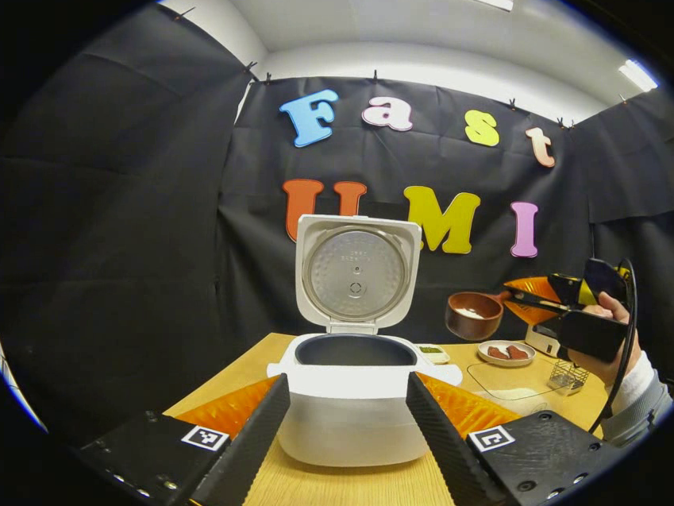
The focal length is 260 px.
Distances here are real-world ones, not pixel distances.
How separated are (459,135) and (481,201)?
0.347 meters

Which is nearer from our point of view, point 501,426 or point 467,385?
point 501,426

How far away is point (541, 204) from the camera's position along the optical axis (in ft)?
2.814

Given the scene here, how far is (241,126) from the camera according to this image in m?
0.937

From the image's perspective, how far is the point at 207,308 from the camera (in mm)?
830

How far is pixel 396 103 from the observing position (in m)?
0.917

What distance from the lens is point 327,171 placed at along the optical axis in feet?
3.072

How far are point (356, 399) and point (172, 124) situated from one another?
0.959 meters

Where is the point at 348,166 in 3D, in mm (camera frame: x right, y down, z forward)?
(41, -381, 932)

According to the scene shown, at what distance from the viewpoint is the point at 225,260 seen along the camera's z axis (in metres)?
0.900

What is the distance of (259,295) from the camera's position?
91.3cm

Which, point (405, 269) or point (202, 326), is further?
point (202, 326)

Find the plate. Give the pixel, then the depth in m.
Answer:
(506, 352), 0.590 m

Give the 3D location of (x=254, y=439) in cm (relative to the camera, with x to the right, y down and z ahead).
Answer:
(-3.7, 8.7, 7.4)

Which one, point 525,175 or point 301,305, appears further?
point 525,175

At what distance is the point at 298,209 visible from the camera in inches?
36.75

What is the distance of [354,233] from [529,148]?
3.631 feet

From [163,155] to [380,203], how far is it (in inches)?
31.49

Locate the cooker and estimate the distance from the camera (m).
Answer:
[356,406], 0.183 m
